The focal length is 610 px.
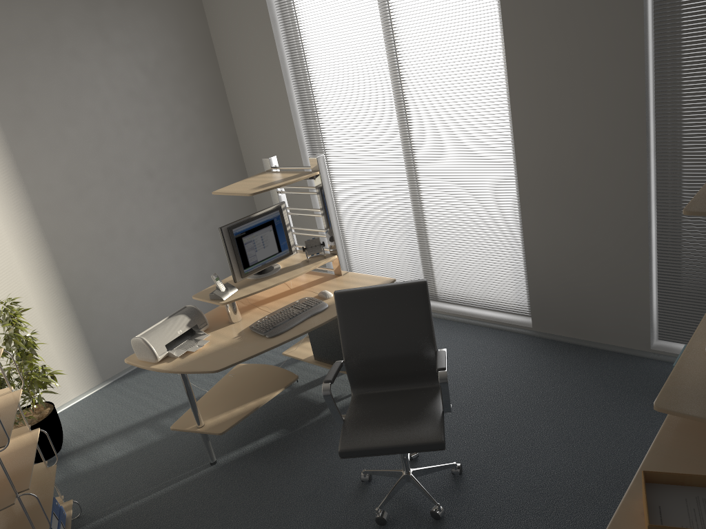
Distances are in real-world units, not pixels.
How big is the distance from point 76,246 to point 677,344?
4.31 metres

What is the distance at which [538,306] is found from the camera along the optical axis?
4.30m

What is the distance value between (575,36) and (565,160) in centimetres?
72

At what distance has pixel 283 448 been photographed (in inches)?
148

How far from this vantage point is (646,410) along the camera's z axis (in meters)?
3.43

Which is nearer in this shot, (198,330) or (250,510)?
(250,510)

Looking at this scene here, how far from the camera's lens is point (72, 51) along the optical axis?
4.53 metres

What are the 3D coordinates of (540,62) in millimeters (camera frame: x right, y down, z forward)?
(1105, -1194, 3609)

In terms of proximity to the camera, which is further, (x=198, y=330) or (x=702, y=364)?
(x=198, y=330)

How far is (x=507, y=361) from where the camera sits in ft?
13.6

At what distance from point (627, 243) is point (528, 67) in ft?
3.99

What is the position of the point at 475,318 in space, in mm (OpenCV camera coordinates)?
(945, 418, 4720)

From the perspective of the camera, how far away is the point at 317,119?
5210 millimetres

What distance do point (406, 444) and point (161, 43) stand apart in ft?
13.0

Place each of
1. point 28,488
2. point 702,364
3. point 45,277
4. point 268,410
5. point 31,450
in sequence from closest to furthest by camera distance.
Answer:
point 702,364 < point 28,488 < point 31,450 < point 268,410 < point 45,277

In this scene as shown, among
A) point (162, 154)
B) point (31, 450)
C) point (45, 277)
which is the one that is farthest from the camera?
point (162, 154)

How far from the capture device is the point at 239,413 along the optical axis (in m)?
3.69

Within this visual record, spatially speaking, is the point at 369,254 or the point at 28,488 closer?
the point at 28,488

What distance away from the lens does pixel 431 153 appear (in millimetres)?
4453

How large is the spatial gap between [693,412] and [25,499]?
3.11 metres

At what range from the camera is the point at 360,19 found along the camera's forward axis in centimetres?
438

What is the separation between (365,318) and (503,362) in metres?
1.46

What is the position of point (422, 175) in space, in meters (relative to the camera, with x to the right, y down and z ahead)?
(0.52, -0.66, 4.57)
